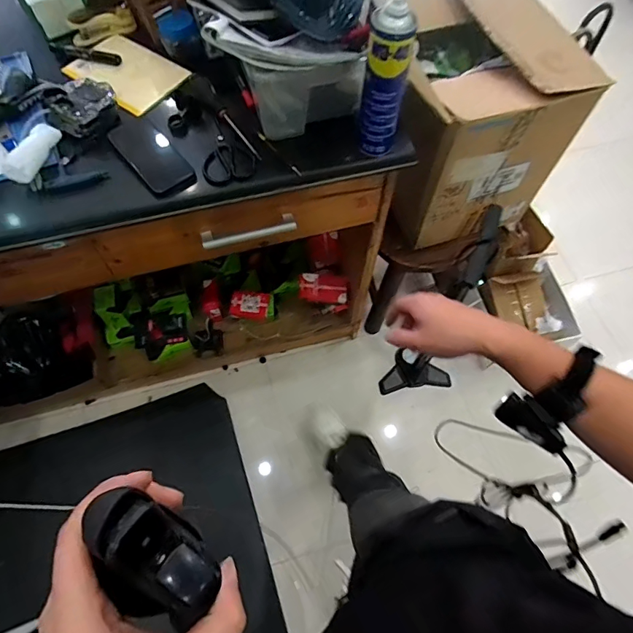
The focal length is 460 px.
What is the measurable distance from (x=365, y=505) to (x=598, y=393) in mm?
542

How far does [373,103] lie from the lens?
712 mm

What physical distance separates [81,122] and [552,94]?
89.6 centimetres

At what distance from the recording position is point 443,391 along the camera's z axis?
1.528m

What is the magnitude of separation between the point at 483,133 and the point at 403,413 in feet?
3.043

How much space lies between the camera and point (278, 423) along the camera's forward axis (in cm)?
152.6

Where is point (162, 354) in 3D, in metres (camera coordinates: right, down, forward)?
(-0.483, 0.120, 1.432)

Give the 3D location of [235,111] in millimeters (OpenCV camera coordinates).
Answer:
(-170, -432, 959)

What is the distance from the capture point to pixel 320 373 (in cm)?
156.1

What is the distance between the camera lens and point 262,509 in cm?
139.6

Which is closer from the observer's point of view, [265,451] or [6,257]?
[6,257]

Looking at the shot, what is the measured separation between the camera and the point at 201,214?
2.886ft

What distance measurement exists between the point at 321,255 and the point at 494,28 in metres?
0.710

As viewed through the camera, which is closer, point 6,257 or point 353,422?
point 6,257

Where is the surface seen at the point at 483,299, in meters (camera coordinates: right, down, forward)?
(0.535, -0.055, 1.461)

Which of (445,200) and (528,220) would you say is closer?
(445,200)

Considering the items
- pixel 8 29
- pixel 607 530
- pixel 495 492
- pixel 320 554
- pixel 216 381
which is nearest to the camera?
pixel 607 530

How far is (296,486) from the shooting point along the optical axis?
146.8cm

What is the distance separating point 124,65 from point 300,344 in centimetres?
92.4

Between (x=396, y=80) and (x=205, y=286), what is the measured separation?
97.8 centimetres

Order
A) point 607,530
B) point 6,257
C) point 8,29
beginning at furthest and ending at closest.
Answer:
point 8,29 → point 6,257 → point 607,530

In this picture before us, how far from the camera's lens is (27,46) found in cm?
97.3

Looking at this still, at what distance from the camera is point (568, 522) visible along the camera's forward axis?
23.48 inches
